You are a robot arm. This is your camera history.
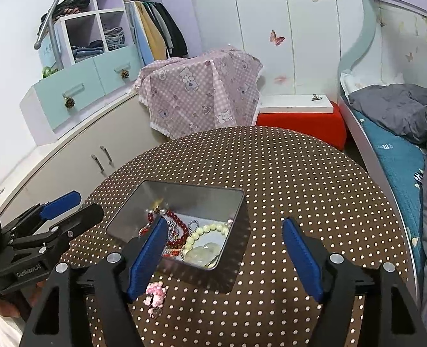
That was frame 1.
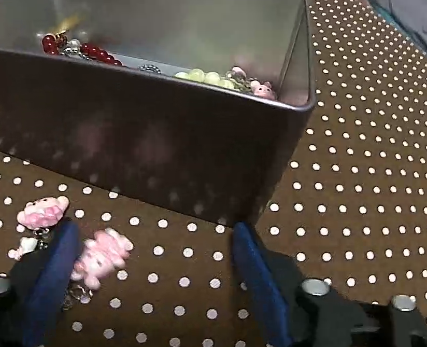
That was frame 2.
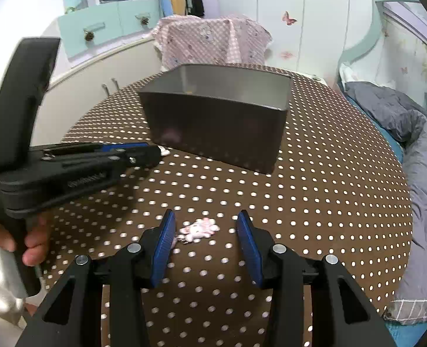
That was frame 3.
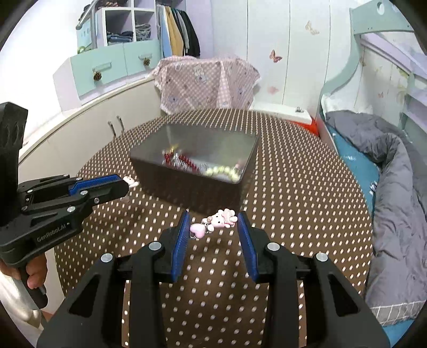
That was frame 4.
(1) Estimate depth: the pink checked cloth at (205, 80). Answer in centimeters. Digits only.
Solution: 89
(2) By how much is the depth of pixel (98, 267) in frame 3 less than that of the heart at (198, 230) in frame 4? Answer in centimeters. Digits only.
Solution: 5
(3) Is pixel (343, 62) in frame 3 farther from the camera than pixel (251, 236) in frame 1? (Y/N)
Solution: Y
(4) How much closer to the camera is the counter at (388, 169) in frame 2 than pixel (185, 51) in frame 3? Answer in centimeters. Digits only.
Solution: 72
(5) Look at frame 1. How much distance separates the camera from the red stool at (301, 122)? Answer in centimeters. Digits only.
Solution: 123
